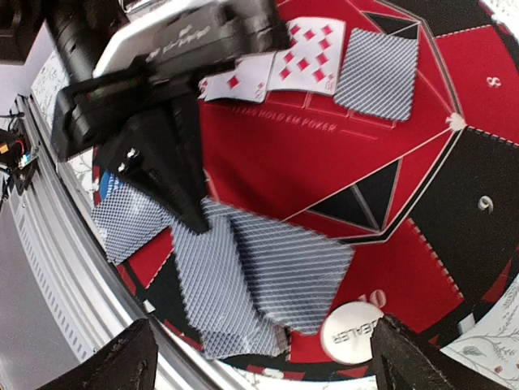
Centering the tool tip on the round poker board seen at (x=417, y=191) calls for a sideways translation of 11.2 cm right.
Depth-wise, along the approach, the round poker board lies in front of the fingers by 9.9 cm.
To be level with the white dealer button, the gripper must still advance 5.2 cm.
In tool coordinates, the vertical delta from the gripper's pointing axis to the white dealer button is 7.4 cm down.
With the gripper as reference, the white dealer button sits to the right.
